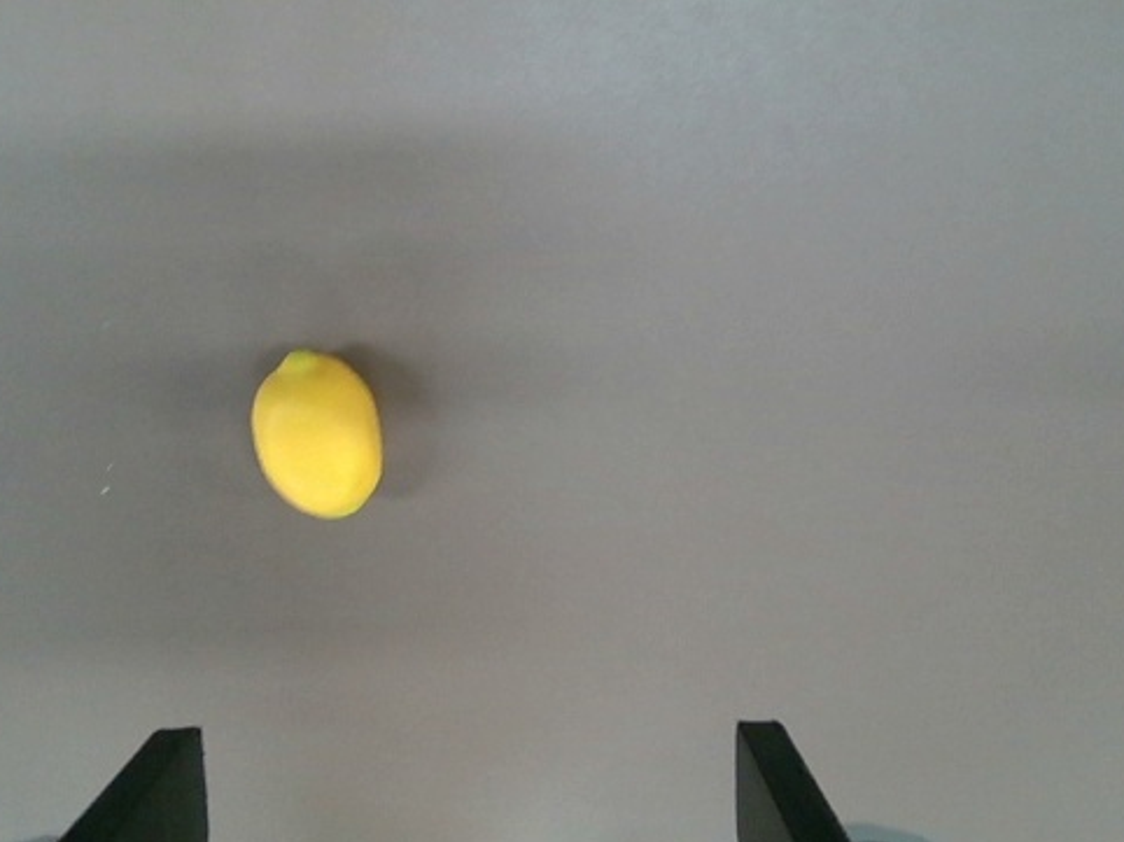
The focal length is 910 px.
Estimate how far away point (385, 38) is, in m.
0.435
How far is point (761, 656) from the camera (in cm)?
55.5
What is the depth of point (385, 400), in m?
0.497
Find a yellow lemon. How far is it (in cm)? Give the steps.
Location: (315, 418)
Edges: (317, 353), (317, 516)
Size in the image = 516 - 353 = 163 px
Real size ~ 8.5 cm
Depth = focal length * real size / size in the image = 910 * 8.5 / 163 = 47.5 cm
